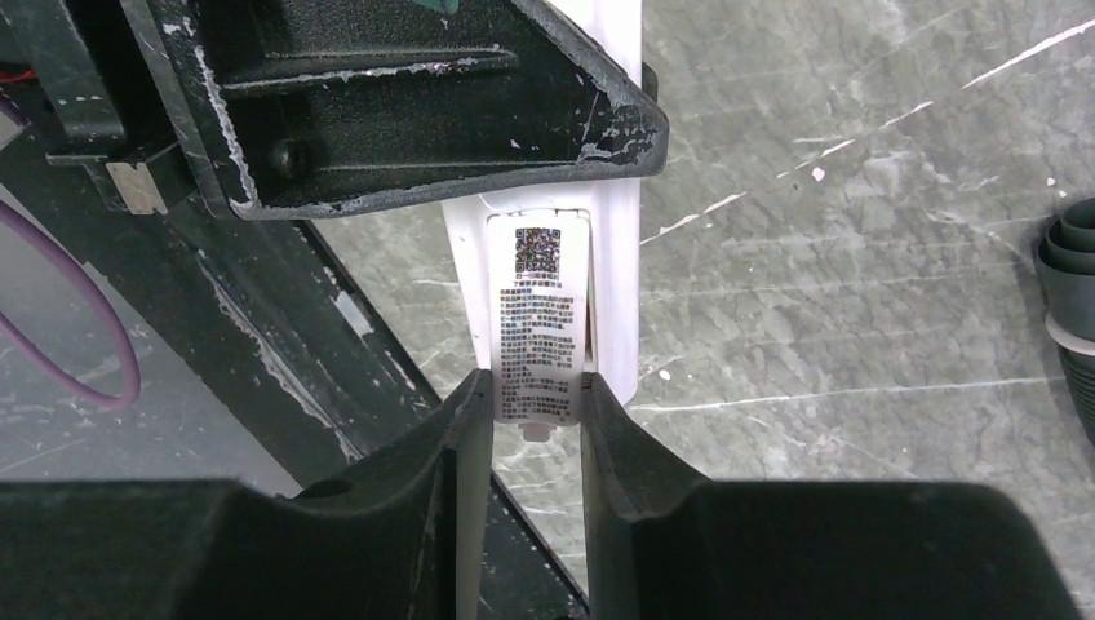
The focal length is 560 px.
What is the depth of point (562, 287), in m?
0.14
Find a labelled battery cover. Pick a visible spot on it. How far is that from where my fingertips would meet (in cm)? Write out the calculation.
Where the fingertips would meet: pixel (536, 377), depth ~ 14.9 cm
Labelled battery cover: pixel (540, 323), depth ~ 13.9 cm
Forward = object depth - fingertip depth = 13.9 - 14.9 = -1.0 cm
Right of the fingertips ~ 0.1 cm
Down from the fingertips ~ -1.5 cm
Straight-line distance = sqrt(forward**2 + right**2 + down**2) = sqrt((-1.0)**2 + 0.1**2 + (-1.5)**2) = 1.8 cm
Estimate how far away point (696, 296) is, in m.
0.33
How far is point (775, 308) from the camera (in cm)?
32.7
